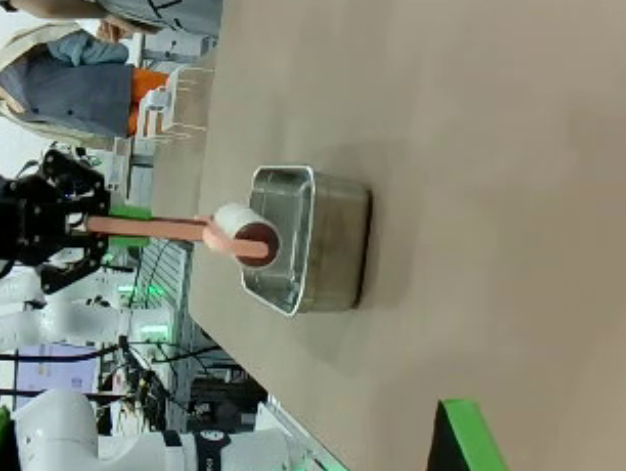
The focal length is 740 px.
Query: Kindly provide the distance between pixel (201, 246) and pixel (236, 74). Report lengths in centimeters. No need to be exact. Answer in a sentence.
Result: Pixel (236, 74) lies at a distance from pixel (201, 246) of about 28 centimetres.
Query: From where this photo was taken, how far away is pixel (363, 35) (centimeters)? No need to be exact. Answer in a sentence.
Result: By my estimate, pixel (363, 35) is 66 centimetres from the camera.
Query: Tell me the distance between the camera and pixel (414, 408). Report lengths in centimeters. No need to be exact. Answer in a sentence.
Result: Pixel (414, 408) is at a depth of 52 centimetres.
